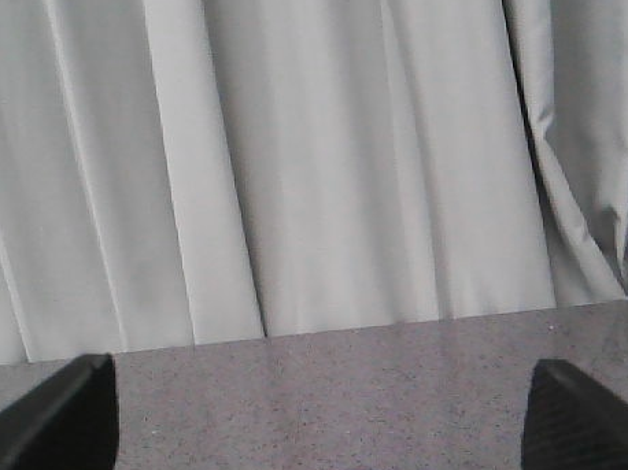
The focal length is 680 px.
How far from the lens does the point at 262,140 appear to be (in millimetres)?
863

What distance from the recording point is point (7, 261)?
89.7cm

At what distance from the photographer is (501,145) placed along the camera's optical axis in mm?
820

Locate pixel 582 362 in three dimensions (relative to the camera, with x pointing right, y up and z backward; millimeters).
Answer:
(290, -138, -738)

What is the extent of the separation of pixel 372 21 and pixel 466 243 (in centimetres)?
30.0

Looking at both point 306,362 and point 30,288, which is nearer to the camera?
point 306,362

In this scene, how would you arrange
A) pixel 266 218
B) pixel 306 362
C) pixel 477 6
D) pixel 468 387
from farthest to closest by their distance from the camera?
pixel 266 218, pixel 306 362, pixel 477 6, pixel 468 387

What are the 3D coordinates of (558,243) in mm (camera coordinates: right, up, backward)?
(311, -11, -865)

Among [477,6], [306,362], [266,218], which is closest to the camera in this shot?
[477,6]

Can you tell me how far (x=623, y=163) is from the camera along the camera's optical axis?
84.2cm

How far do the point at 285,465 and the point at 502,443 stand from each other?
0.201 m

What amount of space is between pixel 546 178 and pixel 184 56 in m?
0.457

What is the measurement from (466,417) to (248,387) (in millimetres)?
257

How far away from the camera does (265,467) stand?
0.641m

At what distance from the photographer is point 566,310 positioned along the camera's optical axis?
86.1 cm

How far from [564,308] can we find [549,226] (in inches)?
4.22

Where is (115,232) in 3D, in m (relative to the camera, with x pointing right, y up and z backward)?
(-0.254, 0.003, -0.881)

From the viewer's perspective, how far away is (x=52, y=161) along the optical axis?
0.871 meters

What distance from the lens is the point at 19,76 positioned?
0.835 meters

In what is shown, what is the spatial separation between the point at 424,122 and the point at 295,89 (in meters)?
0.163

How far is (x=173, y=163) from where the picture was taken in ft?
2.780

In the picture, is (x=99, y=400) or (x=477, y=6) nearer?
(x=99, y=400)

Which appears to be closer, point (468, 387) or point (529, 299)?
point (468, 387)
